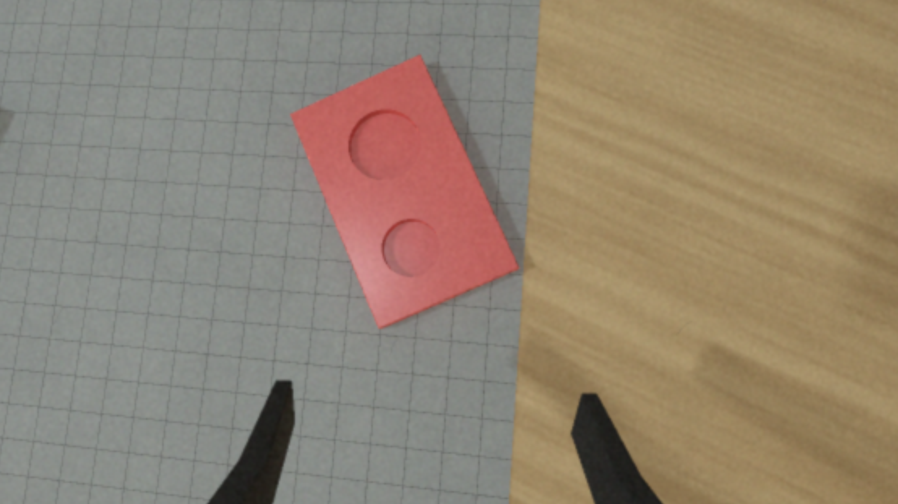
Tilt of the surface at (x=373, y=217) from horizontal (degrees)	0°
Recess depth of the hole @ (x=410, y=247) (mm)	6 mm
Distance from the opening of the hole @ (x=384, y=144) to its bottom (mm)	5 mm
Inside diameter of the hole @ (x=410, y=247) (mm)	24 mm
